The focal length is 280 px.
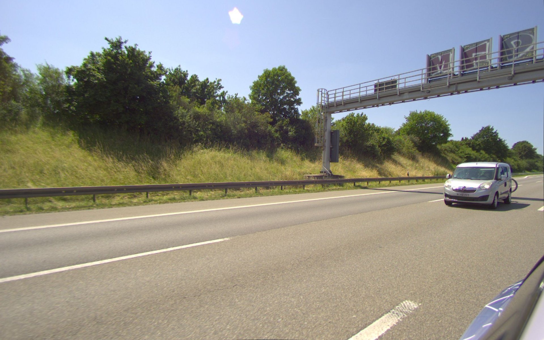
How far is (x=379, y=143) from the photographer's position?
37311 millimetres

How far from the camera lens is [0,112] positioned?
15.8 meters

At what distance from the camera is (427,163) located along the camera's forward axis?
145 feet

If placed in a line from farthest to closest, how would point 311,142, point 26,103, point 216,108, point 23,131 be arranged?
point 311,142
point 216,108
point 26,103
point 23,131

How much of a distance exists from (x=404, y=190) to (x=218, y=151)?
13692 millimetres

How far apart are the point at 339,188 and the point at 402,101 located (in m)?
7.40

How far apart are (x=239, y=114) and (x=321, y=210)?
54.9 ft

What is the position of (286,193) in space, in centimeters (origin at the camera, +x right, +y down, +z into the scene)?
(108, 150, 1637)

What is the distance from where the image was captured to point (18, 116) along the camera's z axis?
16742 millimetres

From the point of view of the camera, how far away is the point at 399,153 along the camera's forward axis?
43.4 metres

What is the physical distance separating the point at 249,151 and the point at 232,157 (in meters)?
2.44

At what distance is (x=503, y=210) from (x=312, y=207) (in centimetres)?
670

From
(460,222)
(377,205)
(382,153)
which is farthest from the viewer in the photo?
(382,153)

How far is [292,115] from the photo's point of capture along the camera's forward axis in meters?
32.6

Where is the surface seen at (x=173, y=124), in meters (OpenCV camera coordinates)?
(-7.06, -3.04, 20.99)

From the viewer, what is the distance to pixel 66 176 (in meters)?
13.7

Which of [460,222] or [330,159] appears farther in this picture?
[330,159]

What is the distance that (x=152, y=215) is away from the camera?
8.56 metres

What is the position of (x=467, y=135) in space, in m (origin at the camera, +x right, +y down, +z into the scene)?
(52.62, -7.82, 74.14)

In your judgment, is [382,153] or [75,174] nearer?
[75,174]

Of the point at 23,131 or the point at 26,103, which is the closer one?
the point at 23,131

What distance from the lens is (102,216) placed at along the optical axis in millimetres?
8524

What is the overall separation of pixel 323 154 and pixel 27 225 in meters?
20.3
